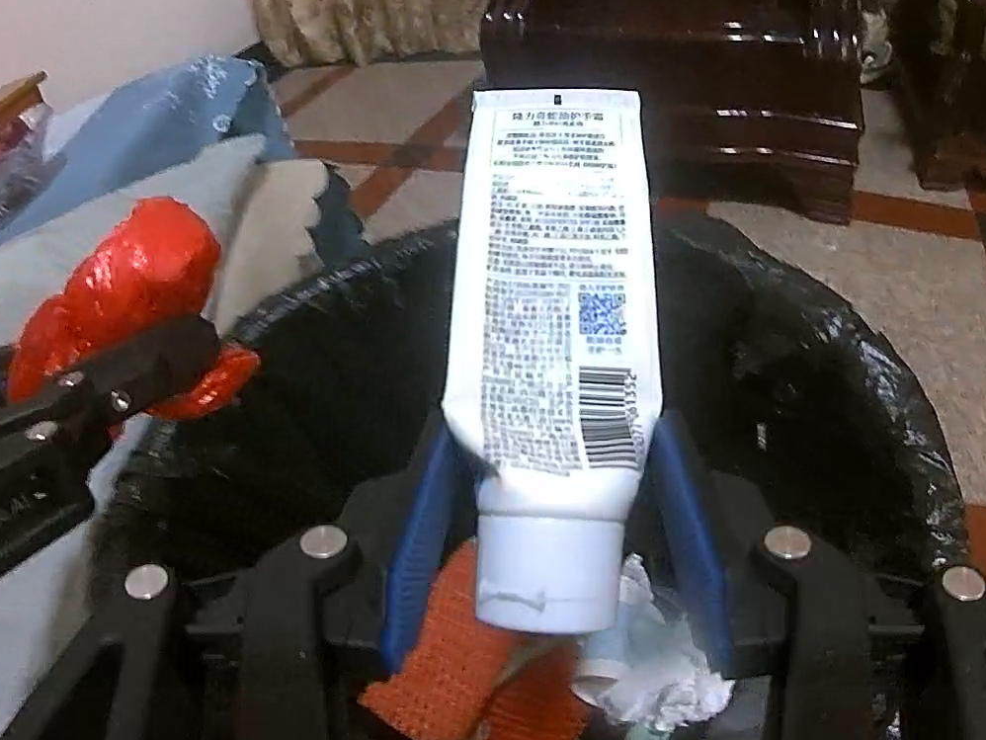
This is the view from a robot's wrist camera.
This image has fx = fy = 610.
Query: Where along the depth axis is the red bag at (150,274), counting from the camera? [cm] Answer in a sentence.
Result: Looking through the camera, the red bag at (150,274) is about 12.8 cm away.
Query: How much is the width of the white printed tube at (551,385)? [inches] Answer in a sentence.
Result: A grasp on the white printed tube at (551,385) requires a jaw opening of about 1.7 in.
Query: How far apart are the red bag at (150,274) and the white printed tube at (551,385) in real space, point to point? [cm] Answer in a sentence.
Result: A straight line from the red bag at (150,274) to the white printed tube at (551,385) would be 10.4 cm long.
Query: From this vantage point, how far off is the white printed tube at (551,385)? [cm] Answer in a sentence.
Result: Measured from the camera, the white printed tube at (551,385) is 12.3 cm away.
